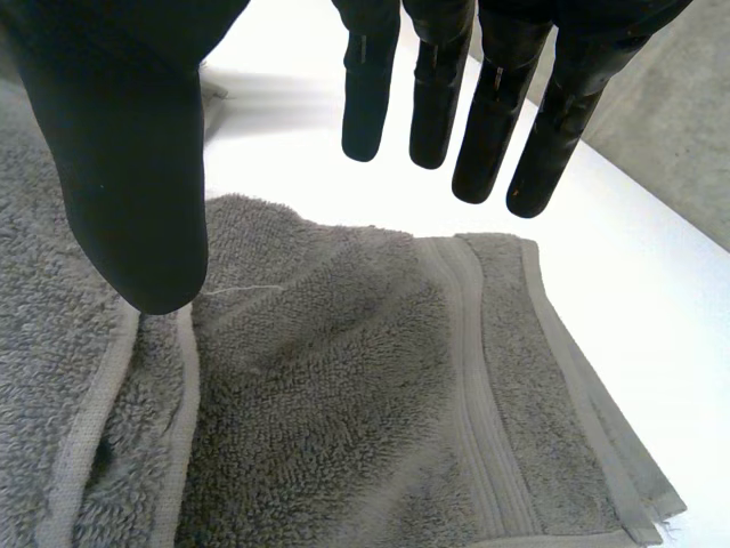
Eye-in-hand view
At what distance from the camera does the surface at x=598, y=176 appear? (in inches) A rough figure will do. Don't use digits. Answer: twenty-four inches
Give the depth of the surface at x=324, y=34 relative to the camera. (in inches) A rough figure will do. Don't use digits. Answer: twenty-four inches
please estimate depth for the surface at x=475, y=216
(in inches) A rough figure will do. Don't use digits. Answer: seventeen inches
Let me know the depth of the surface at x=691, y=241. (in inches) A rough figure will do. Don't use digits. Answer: twenty-two inches
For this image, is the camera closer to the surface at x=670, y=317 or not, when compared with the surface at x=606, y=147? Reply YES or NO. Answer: YES
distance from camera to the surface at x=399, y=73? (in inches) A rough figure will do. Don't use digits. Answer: twenty-three inches
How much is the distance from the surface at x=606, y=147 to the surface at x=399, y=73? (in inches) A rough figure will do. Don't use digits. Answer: thirteen inches
